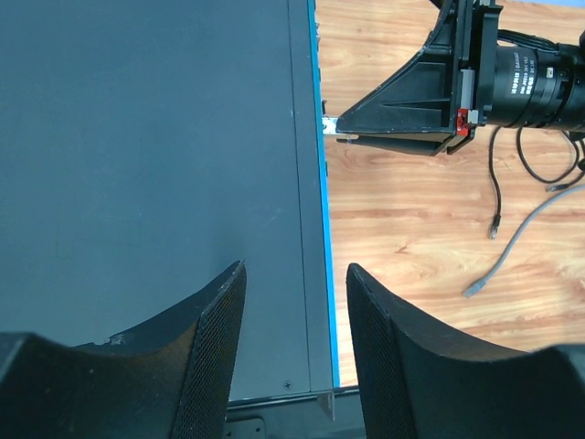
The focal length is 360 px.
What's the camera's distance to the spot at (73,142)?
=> 0.225 metres
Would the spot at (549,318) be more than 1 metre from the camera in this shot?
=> Nope
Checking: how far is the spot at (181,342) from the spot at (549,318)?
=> 0.741 metres
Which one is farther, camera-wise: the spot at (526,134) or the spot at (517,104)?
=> The spot at (526,134)
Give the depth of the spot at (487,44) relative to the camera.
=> 0.239 metres
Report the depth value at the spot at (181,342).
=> 0.072 metres
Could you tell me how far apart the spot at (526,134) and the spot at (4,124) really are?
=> 0.783 metres
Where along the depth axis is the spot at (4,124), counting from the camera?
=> 0.219 metres
